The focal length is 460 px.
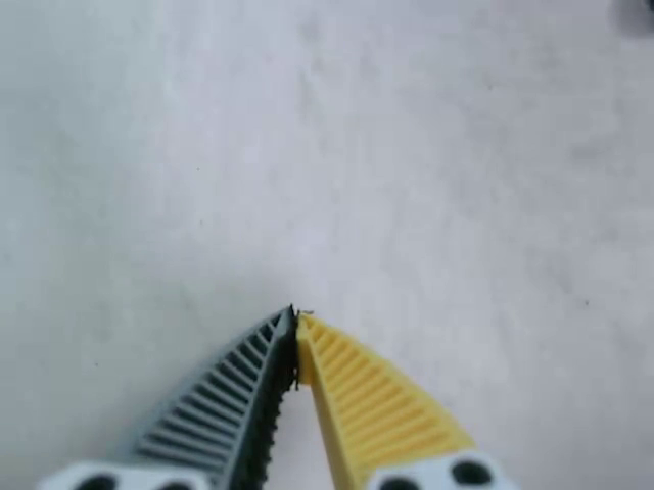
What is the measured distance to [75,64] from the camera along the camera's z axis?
0.164m

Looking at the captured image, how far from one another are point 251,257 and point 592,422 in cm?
11.5

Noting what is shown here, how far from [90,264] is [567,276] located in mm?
153

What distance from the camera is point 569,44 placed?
0.526 ft

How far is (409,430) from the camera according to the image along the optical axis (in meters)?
0.087

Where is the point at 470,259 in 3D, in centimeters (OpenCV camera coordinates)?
(4.5, 0.4, 14.8)

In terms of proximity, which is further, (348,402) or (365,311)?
(365,311)

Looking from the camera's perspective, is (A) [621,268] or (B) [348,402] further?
(A) [621,268]

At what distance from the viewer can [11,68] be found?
164 mm

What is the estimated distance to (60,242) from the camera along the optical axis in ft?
0.499

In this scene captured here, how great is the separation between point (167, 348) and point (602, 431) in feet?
0.442

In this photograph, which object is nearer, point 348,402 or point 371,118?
point 348,402

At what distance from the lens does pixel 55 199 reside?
0.508ft

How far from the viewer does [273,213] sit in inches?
6.00

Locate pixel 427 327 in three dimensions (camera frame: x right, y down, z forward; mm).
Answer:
(31, 25, 145)

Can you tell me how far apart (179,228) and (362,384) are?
0.085m

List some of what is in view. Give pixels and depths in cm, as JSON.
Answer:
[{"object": "worktop", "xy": [307, 153], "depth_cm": 15.6}]

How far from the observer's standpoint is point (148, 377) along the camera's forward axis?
0.473 ft
